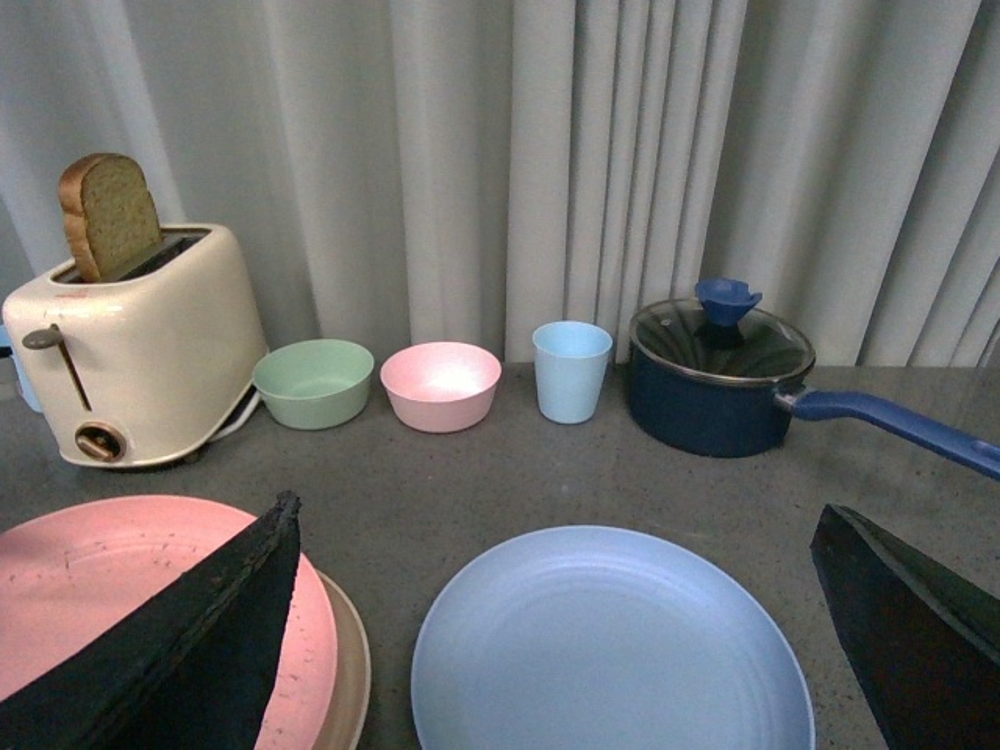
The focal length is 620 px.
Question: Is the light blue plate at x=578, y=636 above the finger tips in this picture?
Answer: no

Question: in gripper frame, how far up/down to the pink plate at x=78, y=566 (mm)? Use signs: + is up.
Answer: -228

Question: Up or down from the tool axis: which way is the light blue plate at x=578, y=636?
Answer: down

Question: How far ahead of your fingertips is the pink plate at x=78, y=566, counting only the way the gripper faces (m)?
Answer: 0.204

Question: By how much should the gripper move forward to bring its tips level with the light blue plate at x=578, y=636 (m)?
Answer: 0.188

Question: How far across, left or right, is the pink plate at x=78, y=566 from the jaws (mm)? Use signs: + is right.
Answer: -277

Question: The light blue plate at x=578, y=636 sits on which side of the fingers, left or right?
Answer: right

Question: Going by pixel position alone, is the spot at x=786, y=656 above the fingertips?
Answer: no

